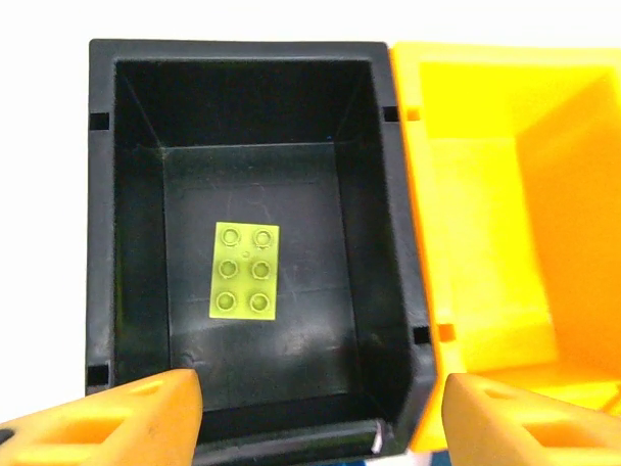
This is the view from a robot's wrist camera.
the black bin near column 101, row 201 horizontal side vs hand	Left
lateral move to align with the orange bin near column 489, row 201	10cm to the right
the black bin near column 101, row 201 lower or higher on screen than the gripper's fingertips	Higher
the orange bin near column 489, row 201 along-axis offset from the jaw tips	17cm
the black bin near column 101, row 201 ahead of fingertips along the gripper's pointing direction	6cm
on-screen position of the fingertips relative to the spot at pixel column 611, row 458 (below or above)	Above
